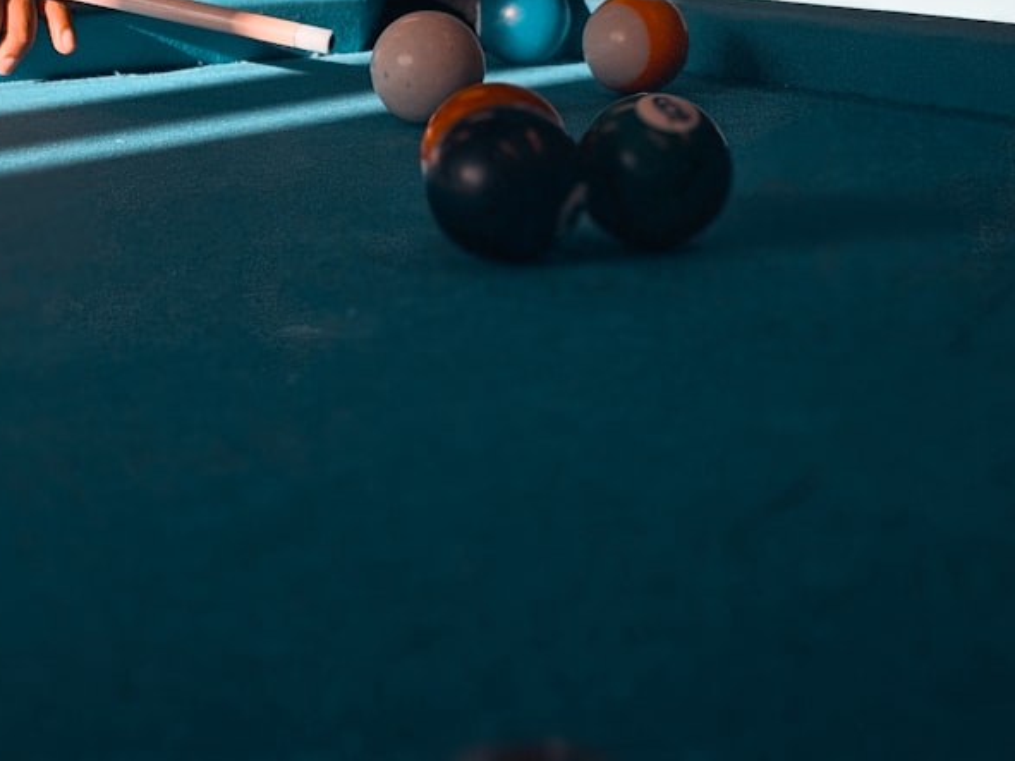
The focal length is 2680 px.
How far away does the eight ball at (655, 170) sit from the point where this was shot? 99.1 cm
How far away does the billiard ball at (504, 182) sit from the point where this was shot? 96.9 cm
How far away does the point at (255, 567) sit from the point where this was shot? 72.6 cm
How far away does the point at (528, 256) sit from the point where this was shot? 98.4 cm
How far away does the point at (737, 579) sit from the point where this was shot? 72.0 cm
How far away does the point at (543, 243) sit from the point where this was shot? 98.6 cm
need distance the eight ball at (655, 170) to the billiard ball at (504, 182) 6.2 cm
